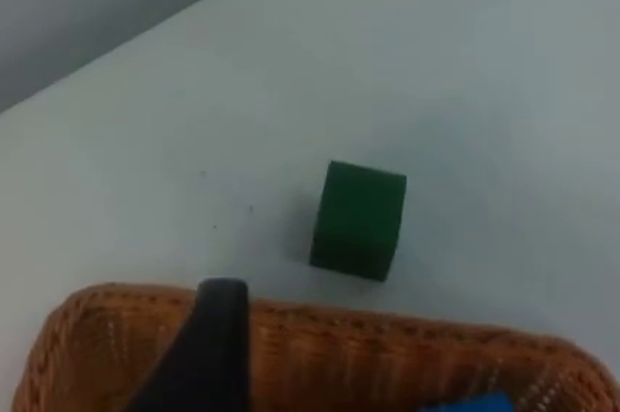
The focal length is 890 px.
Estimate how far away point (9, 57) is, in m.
0.640
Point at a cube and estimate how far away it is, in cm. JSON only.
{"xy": [357, 229], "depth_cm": 51.4}
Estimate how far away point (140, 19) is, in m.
0.720
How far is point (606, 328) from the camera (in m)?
0.536
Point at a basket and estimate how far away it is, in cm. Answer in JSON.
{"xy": [324, 364], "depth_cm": 46.9}
